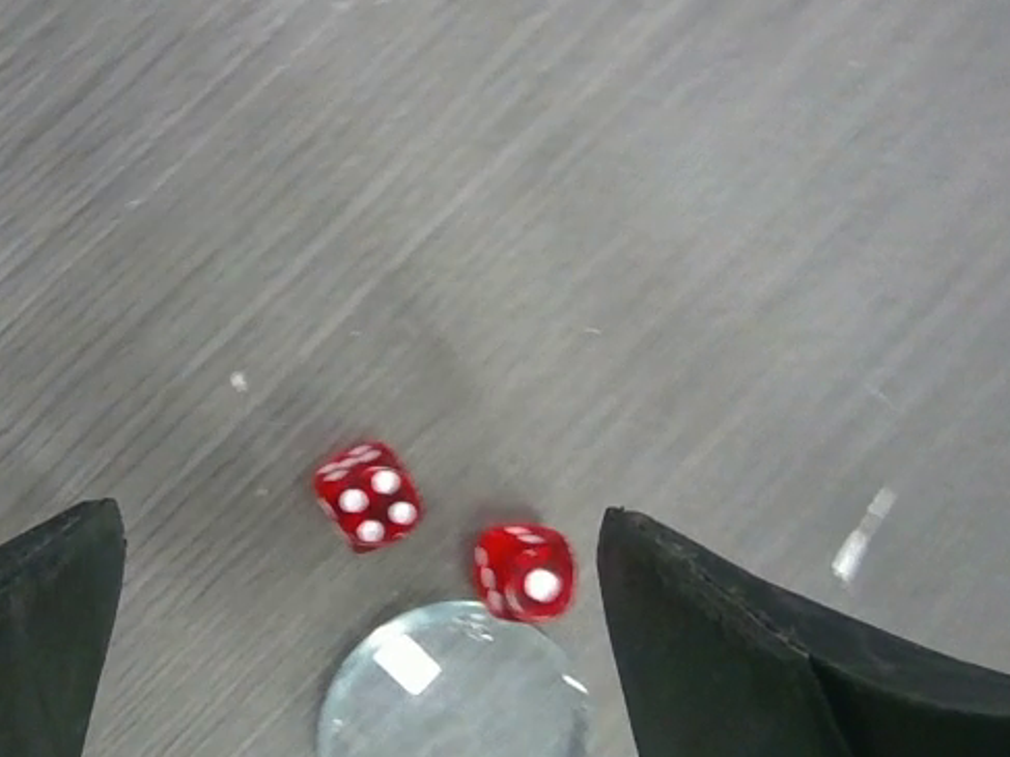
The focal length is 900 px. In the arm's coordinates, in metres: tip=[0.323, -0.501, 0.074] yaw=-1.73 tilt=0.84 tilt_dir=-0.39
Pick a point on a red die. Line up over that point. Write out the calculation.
Red die: at (363, 486)
Spot straight below the gripper: (303, 489)
Offset right in the image ~ 0.011 m
Offset up in the image ~ 0.002 m
Image right, in the arm's axes = (cos(yaw), sin(yaw)) = (cos(-1.73), sin(-1.73)) = (-0.159, -0.987)
Image up, in the arm's axes = (-sin(yaw), cos(yaw)) = (0.987, -0.159)
Move = offset right * image right + offset up * image up = 0.011 * (-0.159, -0.987) + 0.002 * (0.987, -0.159) = (0.000, -0.011) m
New position = tip + move = (0.323, -0.501) + (0.000, -0.011) = (0.323, -0.512) m
Distance to move = sqrt(0.000**2 + (-0.011)**2) = 0.011 m
Lined up before moving (within 0.02 m)? 0.011 < 0.02, so yes
